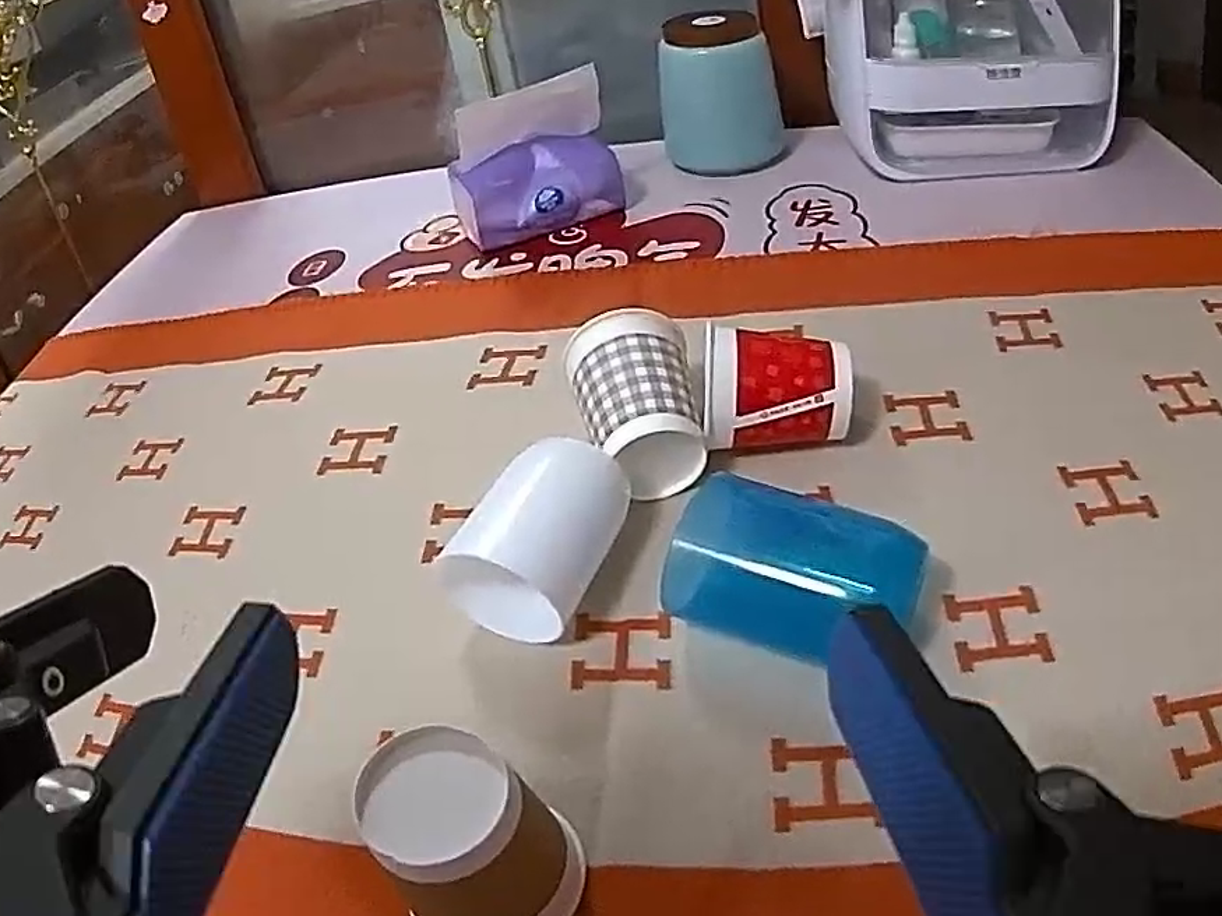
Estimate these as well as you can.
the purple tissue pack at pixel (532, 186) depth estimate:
70cm
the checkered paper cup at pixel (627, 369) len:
10cm
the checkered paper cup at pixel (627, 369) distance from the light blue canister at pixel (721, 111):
38cm
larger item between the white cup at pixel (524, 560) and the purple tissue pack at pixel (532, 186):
the purple tissue pack
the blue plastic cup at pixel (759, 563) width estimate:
7cm
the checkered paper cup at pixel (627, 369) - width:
6cm
